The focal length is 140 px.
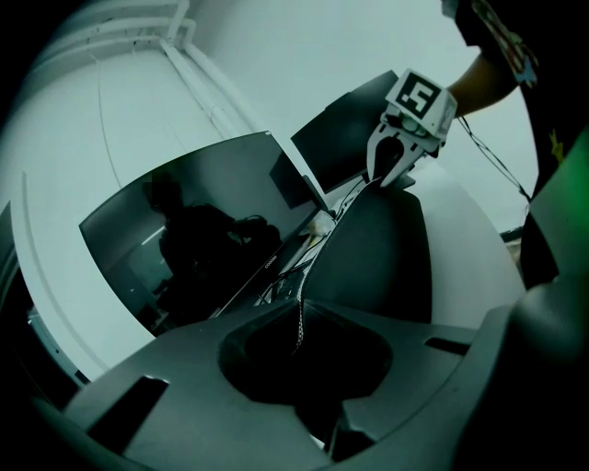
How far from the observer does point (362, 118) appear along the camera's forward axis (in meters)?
0.427

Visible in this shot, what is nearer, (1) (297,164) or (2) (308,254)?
(2) (308,254)

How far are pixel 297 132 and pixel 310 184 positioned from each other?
260 millimetres

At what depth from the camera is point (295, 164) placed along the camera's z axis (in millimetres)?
769

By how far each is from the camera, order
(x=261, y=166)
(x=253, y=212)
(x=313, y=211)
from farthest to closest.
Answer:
1. (x=313, y=211)
2. (x=261, y=166)
3. (x=253, y=212)

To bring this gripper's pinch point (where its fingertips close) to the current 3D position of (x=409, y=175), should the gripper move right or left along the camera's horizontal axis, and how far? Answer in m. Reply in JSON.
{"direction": "right", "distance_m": 0.522}

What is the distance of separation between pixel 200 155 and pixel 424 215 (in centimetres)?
59.7

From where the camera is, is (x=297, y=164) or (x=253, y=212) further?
(x=297, y=164)

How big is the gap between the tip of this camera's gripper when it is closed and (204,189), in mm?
331

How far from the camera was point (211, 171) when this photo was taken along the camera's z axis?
30.1 cm

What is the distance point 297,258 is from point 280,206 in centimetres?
21.7

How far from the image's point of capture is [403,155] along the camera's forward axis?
0.566 ft

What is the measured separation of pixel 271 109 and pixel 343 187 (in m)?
0.719

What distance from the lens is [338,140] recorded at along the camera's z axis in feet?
1.671

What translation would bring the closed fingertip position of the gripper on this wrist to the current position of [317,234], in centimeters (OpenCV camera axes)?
(7.5, -5.2, 44.8)

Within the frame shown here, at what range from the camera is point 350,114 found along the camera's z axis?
1.437 ft

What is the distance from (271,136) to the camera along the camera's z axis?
0.450 m

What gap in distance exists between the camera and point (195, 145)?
48.7 cm

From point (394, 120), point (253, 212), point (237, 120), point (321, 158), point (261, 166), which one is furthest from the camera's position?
point (237, 120)

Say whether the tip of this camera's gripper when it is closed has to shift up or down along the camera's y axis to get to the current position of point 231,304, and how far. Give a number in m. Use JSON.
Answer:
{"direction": "down", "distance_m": 0.108}

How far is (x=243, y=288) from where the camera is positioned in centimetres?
30.0

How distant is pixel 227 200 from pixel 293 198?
210 millimetres

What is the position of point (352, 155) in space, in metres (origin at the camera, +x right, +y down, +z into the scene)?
(0.231, -0.327, 0.515)

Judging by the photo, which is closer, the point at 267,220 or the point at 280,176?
the point at 267,220

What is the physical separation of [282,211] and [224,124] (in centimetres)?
54.6

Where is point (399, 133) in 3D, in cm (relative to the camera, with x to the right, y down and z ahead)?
(16.6, -16.3, 16.6)

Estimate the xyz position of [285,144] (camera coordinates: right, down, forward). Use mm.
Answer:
(-76, -573, 803)
